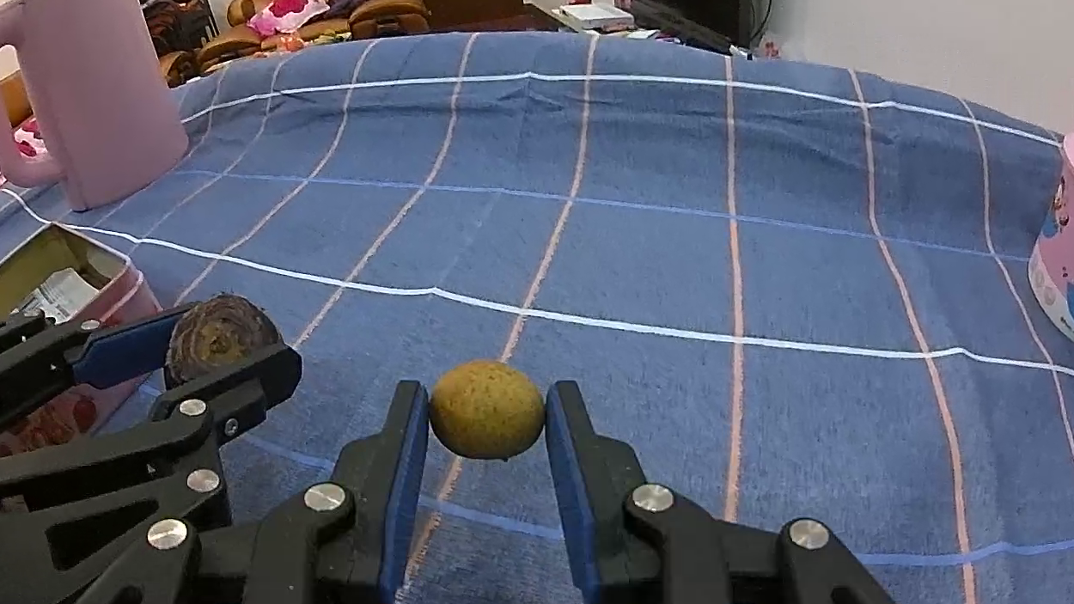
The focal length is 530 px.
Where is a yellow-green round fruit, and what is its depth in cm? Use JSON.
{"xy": [483, 406], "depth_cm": 11.4}
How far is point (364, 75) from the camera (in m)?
0.376
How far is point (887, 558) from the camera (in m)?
0.103
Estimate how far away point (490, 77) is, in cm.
33.7
